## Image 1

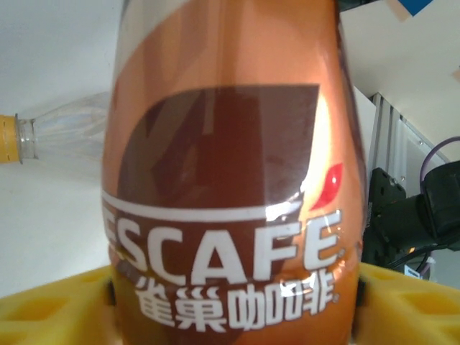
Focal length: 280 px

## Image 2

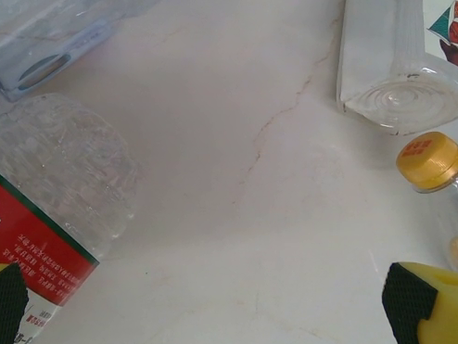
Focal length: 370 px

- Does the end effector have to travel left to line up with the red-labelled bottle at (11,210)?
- yes
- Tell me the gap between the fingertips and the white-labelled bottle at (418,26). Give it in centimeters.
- 16.8 cm
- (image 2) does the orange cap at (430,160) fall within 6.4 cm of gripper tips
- no
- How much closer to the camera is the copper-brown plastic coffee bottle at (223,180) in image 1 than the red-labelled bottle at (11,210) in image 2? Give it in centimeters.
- 5.3 cm
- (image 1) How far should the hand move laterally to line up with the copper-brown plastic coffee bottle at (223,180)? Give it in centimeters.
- 0.3 cm to the left
